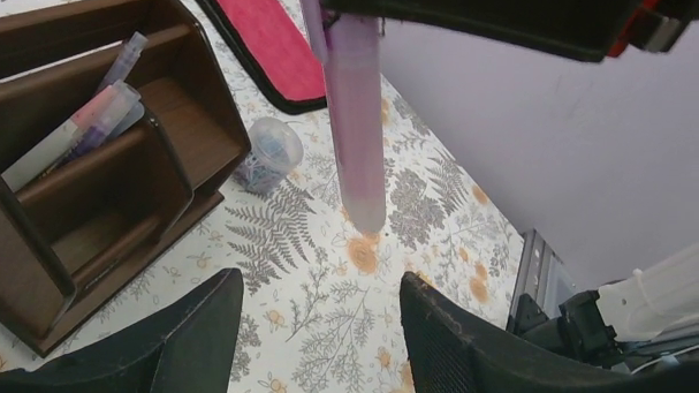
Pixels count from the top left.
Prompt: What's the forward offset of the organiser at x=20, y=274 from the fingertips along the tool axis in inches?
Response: It's 1.9in.

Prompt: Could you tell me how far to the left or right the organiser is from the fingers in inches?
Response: It's 6.2in to the left.

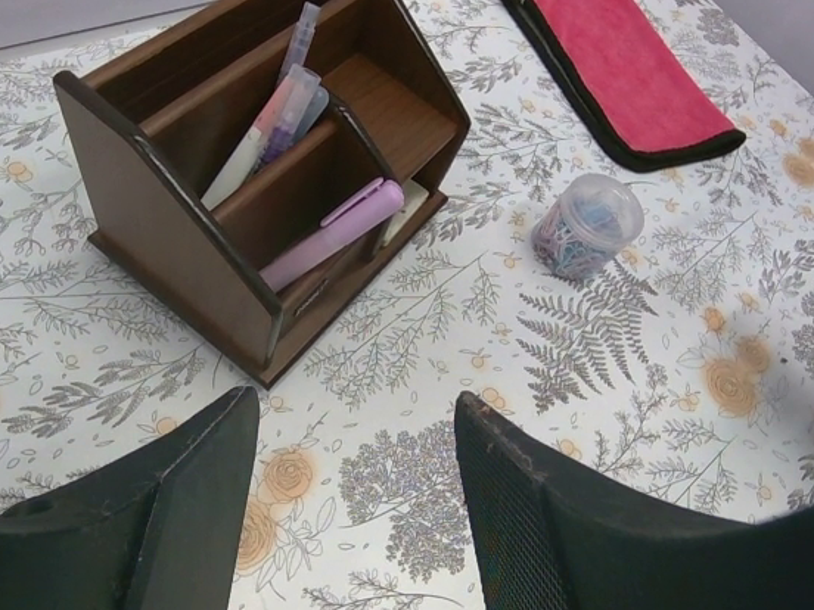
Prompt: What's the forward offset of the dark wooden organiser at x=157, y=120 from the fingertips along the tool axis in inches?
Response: It's 5.9in.

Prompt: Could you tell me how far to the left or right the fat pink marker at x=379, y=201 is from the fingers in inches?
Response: It's 0.5in to the right.

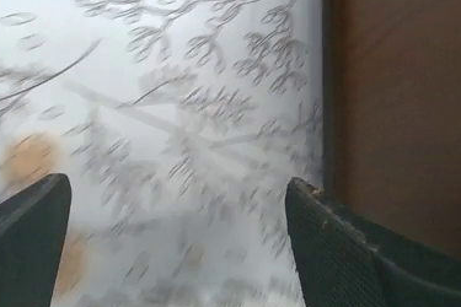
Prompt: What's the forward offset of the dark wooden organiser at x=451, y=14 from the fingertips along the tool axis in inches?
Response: It's 0.8in.

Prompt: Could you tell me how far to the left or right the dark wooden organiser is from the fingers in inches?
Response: It's 2.8in to the right.

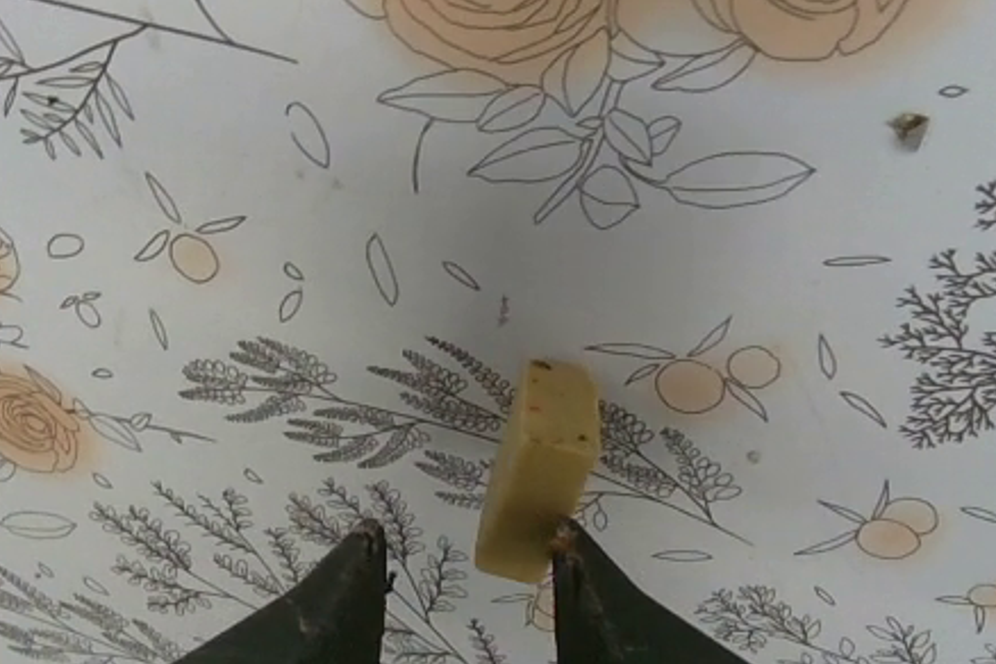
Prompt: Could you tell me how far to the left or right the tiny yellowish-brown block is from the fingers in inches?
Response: It's 0.5in to the right.

